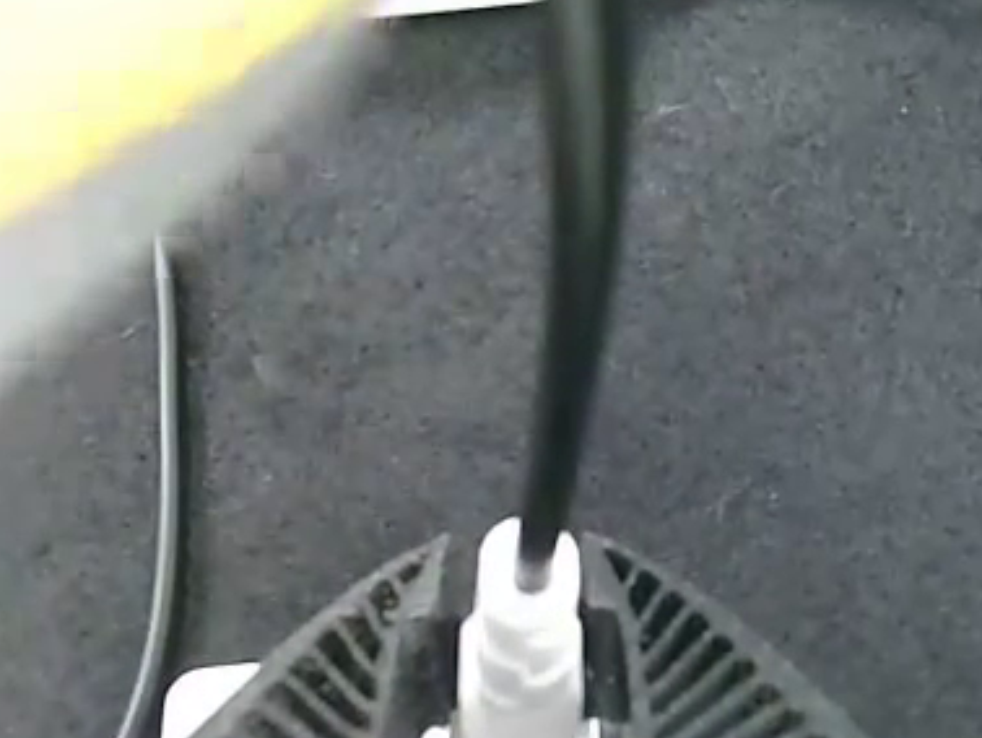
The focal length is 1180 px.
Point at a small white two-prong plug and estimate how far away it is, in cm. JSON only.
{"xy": [515, 734], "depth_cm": 11.6}
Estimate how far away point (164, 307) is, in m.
0.164
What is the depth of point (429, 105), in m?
0.177
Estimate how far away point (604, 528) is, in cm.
15.9
